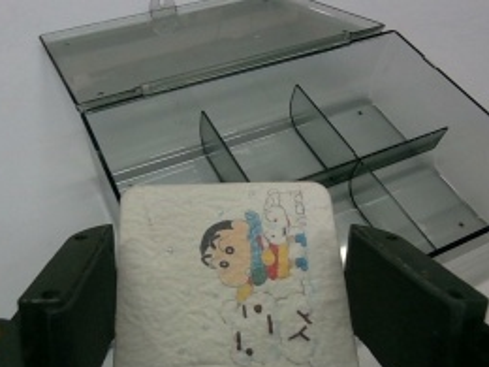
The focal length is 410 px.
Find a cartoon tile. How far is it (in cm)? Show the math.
Location: (234, 332)
Edge pixels: (118, 299), (344, 294)
Span in the image = sqrt((344 - 118)^2 + (299 - 294)^2) = 226 px
Actual span: about 5.2 cm
Distance from the camera = focal length * actual span / span in the image = 410 * 5.2 / 226 = 9.4 cm
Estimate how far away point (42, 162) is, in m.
0.225
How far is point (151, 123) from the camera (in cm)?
22.1
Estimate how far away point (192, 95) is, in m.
0.211
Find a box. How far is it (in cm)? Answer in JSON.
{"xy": [237, 89], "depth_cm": 22.3}
